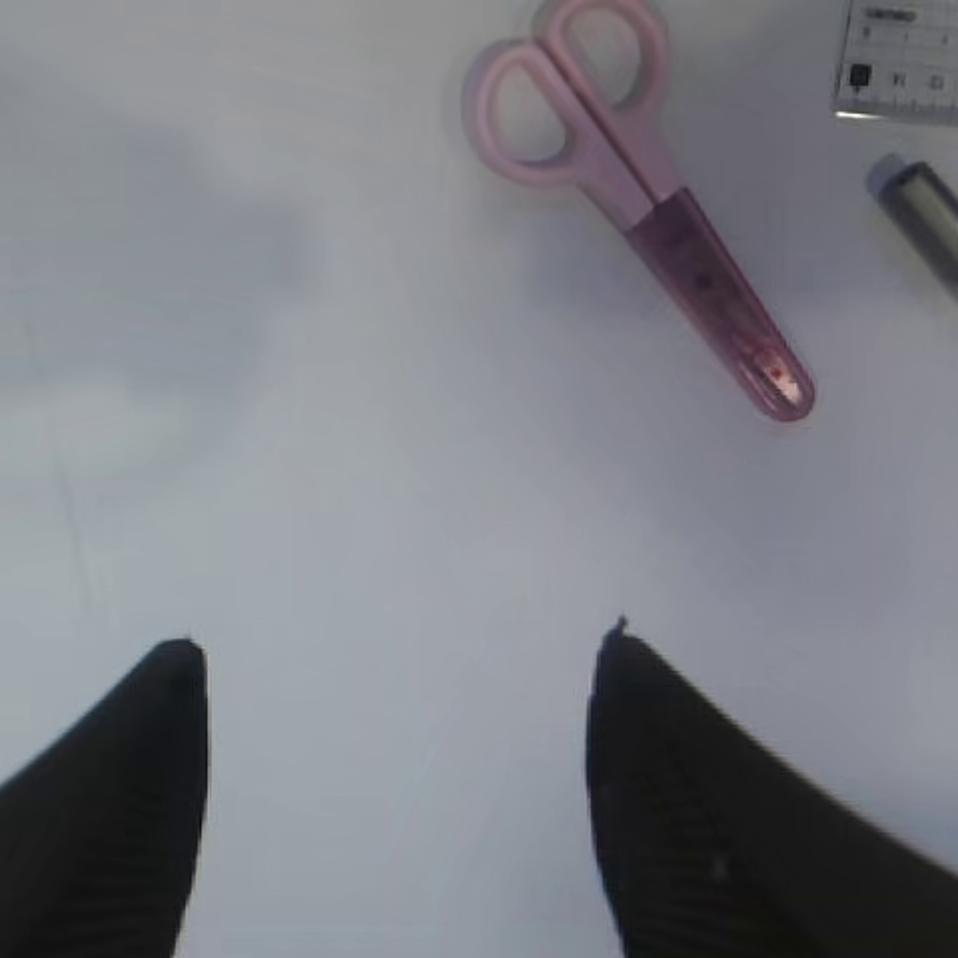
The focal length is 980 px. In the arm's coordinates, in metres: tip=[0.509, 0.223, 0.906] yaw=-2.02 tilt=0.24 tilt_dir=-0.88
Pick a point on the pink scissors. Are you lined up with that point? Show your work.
Pink scissors: pixel (641, 190)
Where the gripper would land: (338, 491)
Offset right in the picture ≈ 0.075 m
Offset up in the picture ≈ 0.077 m
Picture right, in the arm's axes = (cos(yaw), sin(yaw)) = (cos(-2.02), sin(-2.02)) = (-0.434, -0.901)
Picture up, in the arm's axes = (-sin(yaw), cos(yaw)) = (0.901, -0.434)
Move = offset right × picture right + offset up × picture up = 0.075 × (-0.434, -0.901) + 0.077 × (0.901, -0.434) = (0.037, -0.101) m
New position = tip + move = (0.509, 0.223) + (0.037, -0.101) = (0.546, 0.122) m
Distance to move = √(0.037² + (-0.101)²) = 0.108 m
Lined up (within 0.02 m)? 0.108 ≥ 0.02, so no
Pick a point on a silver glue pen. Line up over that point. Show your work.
Silver glue pen: pixel (951, 250)
Where the gripper would land: (338, 491)
Offset right in the picture ≈ 0.155 m
Offset up in the picture ≈ 0.064 m
Picture right, in the arm's axes = (cos(yaw), sin(yaw)) = (cos(-2.02), sin(-2.02)) = (-0.434, -0.901)
Picture up, in the arm's axes = (-sin(yaw), cos(yaw)) = (0.901, -0.434)
Move = offset right × picture right + offset up × picture up = 0.155 × (-0.434, -0.901) + 0.064 × (0.901, -0.434) = (-0.010, -0.167) m
New position = tip + move = (0.509, 0.223) + (-0.010, -0.167) = (0.499, 0.056) m
Distance to move = √((-0.010)² + (-0.167)²) = 0.167 m
Lined up before moving (within 0.02 m)? 0.167 ≥ 0.02, so no
